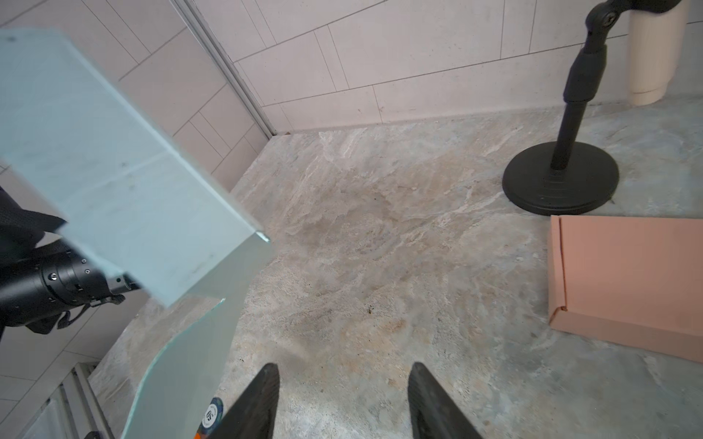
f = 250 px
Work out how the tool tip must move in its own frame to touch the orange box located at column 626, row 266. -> right by 257mm, down by 32mm, forward by 120mm
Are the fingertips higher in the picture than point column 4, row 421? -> yes
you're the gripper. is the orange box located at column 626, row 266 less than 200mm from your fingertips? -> no
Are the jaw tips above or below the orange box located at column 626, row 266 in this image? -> below
